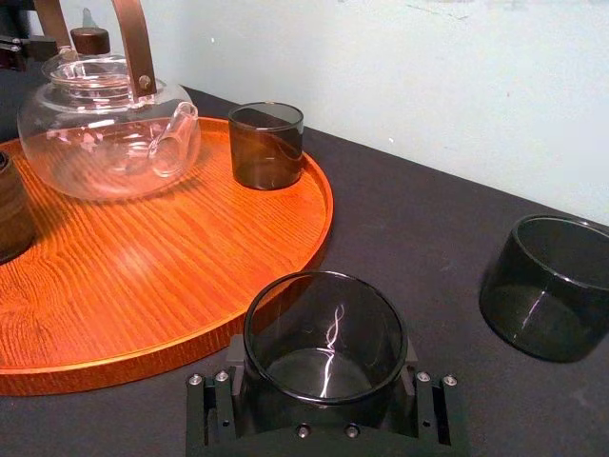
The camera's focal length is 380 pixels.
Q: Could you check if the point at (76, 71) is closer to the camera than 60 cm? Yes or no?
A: Yes.
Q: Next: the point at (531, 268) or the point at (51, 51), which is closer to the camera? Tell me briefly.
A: Closer: the point at (531, 268)
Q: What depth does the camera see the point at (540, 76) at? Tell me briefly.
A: Maybe 33.2 cm.
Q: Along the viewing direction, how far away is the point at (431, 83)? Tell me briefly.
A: Around 38.9 cm.
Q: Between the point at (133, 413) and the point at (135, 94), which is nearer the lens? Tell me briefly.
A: Should be the point at (133, 413).
